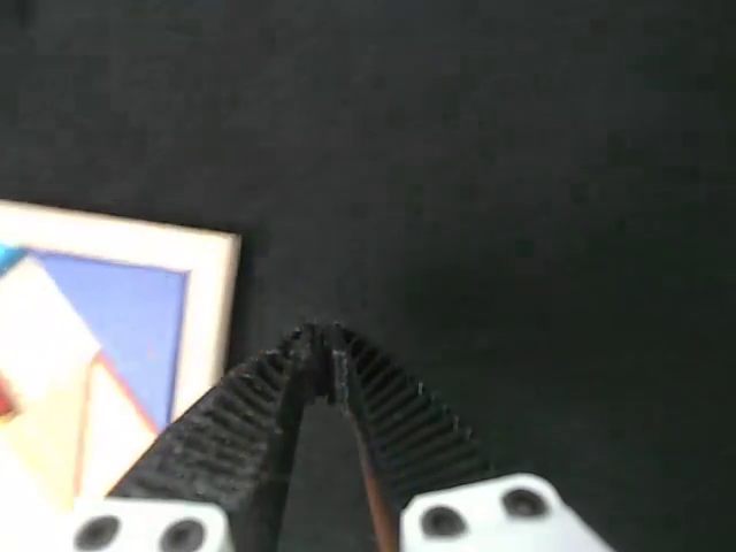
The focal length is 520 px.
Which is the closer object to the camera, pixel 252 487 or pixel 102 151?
pixel 252 487

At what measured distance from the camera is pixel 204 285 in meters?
0.15

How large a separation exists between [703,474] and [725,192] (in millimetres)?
82

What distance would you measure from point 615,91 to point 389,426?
0.375 ft

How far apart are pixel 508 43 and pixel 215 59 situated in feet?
0.28

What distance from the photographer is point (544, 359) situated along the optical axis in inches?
6.02

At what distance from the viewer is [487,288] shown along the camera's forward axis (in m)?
0.15

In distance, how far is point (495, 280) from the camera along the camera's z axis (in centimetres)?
15.2

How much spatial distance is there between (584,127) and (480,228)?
40 millimetres

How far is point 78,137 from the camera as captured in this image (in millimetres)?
157

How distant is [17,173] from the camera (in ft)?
0.52

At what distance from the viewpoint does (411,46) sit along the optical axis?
14.9 centimetres

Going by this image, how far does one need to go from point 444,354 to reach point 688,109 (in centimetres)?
9.7

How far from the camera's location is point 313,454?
0.524ft

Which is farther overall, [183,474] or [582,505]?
[582,505]

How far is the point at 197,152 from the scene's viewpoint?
0.509 ft

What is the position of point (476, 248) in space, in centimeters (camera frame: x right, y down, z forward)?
(3.4, -0.6, 15.2)

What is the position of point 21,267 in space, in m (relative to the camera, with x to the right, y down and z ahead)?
(-0.103, 0.000, 0.158)

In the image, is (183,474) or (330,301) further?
(330,301)

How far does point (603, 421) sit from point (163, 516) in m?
0.13

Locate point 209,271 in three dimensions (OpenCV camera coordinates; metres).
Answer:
(-0.044, 0.001, 0.152)
